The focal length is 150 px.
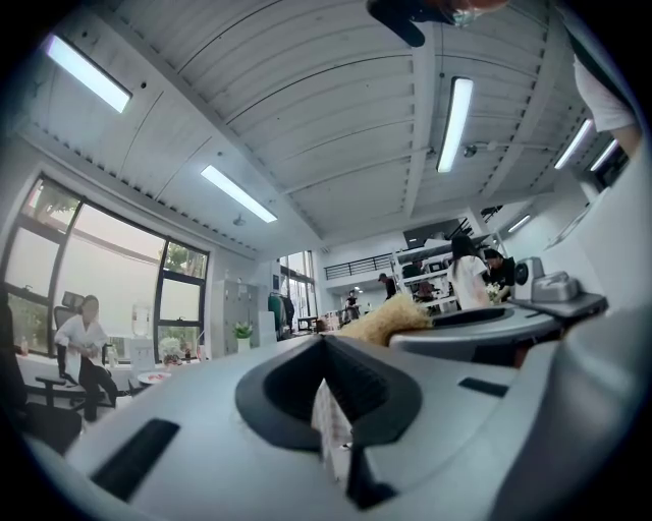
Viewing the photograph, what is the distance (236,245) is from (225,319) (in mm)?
1728

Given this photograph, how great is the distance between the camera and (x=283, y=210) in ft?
8.213

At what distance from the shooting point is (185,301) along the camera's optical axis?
7.351 feet

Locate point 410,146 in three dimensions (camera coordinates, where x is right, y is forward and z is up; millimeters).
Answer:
(1098, 1515, 1458)

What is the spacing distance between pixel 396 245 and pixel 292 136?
561.3 cm

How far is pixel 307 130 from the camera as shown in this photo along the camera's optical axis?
1.310m

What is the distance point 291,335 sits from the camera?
12.123 feet

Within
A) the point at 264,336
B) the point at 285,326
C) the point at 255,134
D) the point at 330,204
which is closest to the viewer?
the point at 255,134

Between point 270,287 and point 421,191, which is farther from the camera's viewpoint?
point 270,287

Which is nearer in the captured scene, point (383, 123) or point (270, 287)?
point (383, 123)

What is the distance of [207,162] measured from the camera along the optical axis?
1382 millimetres

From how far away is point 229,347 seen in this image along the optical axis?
7.195 ft

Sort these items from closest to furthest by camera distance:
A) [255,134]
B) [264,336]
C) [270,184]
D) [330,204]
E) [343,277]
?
[255,134]
[270,184]
[330,204]
[264,336]
[343,277]

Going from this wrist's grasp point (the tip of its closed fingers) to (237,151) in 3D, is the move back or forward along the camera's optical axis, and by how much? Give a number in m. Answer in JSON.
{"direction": "forward", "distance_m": 1.115}

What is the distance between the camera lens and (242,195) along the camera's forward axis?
1606 mm

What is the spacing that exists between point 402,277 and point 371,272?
3.241 metres

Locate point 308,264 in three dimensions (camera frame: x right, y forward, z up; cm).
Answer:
(-57.0, 569.2, -12.7)

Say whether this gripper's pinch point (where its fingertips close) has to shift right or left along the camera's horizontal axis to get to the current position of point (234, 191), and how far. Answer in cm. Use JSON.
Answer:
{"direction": "left", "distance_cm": 101.6}

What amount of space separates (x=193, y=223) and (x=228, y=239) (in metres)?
0.891

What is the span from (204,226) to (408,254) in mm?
3709

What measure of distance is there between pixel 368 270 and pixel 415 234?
3760 mm

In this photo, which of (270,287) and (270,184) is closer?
(270,184)

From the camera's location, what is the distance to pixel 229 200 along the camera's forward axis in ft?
6.833

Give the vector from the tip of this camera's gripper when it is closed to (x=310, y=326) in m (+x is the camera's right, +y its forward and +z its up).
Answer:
(-0.441, 4.689, -2.111)

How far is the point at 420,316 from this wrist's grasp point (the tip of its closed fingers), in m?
0.063

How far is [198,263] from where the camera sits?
265.8cm

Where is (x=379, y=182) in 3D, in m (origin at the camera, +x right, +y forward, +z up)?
(0.866, 2.135, 1.209)
